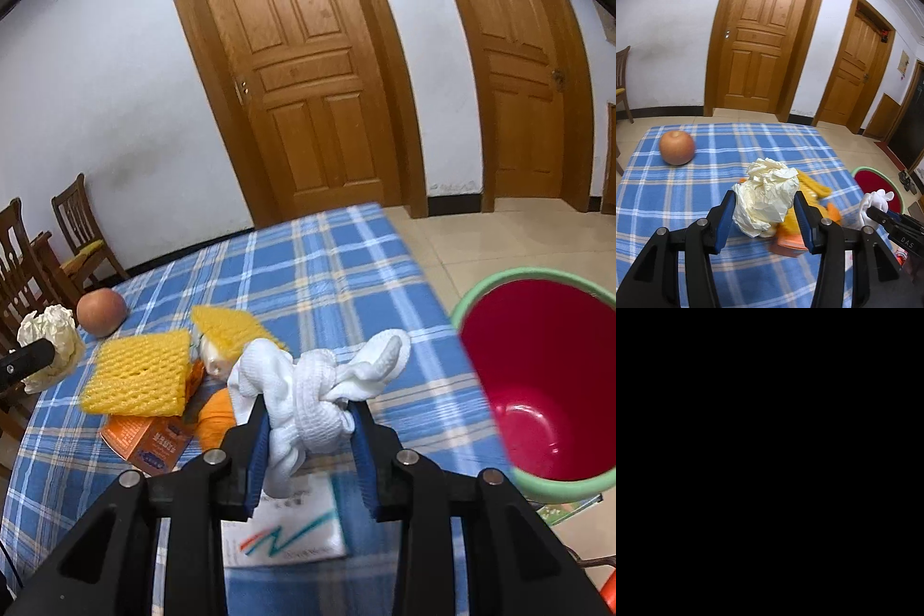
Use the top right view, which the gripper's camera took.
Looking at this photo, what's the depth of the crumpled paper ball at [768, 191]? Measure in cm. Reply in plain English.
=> Looking through the camera, the crumpled paper ball at [768, 191] is about 9.7 centimetres away.
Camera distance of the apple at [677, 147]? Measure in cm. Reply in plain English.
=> Along the camera's viewing axis, the apple at [677, 147] is 22.3 centimetres out.
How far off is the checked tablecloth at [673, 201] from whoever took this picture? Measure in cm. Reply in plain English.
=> The checked tablecloth at [673, 201] appears at a camera distance of 19.3 centimetres.
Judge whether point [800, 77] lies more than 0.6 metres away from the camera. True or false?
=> true
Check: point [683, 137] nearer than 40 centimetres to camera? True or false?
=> true
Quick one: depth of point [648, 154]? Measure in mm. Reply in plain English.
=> Point [648, 154] sits 248 millimetres from the camera.
